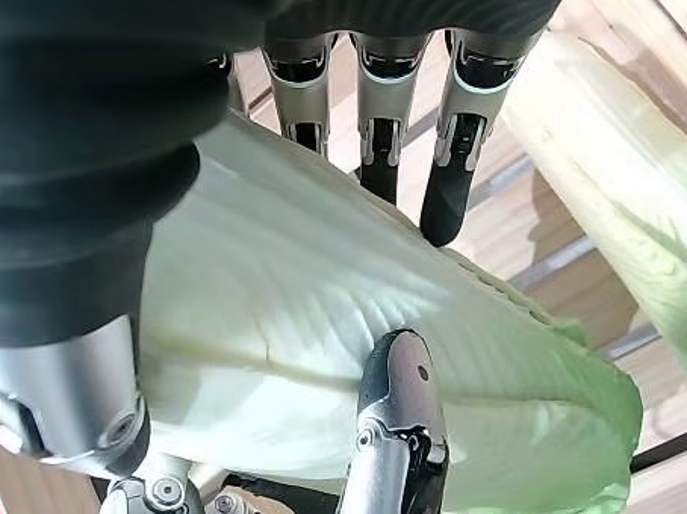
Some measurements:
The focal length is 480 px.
> Could you estimate how far the spot at column 327, row 446 is from the camera, in centimetres? Number only.
12.1
> What is the Euclidean distance between the spot at column 298, row 473 and the spot at column 327, row 446, in centimetres? Number only.
1.3
> Where along the depth axis is the spot at column 306, row 295, counting from the camera, in centimetres? Number only.
10.8
